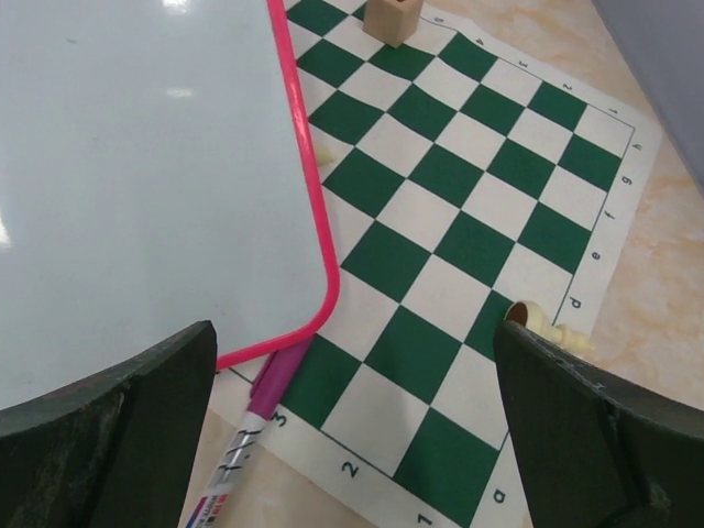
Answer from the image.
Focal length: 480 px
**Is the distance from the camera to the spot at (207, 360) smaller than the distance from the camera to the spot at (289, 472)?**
Yes

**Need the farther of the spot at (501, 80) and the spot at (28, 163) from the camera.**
spot at (501, 80)

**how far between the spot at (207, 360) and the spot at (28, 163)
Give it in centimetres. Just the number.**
9.2

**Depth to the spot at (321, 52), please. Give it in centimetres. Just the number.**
33.1

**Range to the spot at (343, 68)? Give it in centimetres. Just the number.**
32.5

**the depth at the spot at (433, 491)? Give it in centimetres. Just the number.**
20.1

